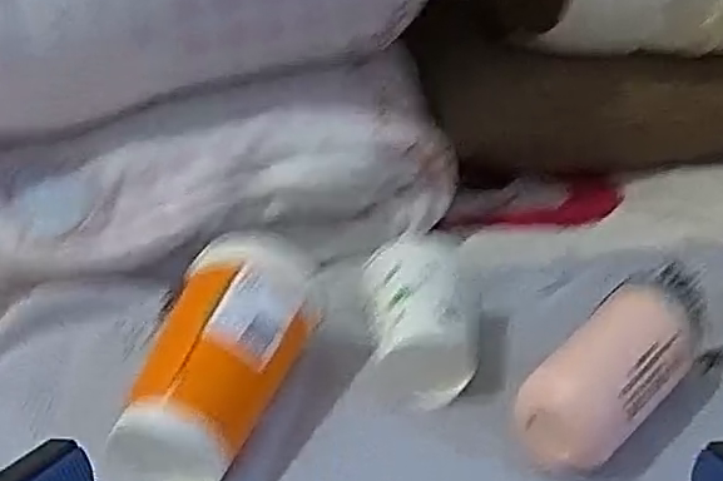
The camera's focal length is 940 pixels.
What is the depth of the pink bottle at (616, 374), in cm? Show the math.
Actual size ≈ 6.0 cm
Edges: (574, 332), (652, 410)
Size in pixels = √((652 - 574)² + (410 - 332)²) = 110 px
Distance from the camera = focal length × actual size / size in pixels = 940 × 6.0 / 110 = 51.3 cm
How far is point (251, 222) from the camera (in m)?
0.642
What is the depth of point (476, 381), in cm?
55.5
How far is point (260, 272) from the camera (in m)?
0.524
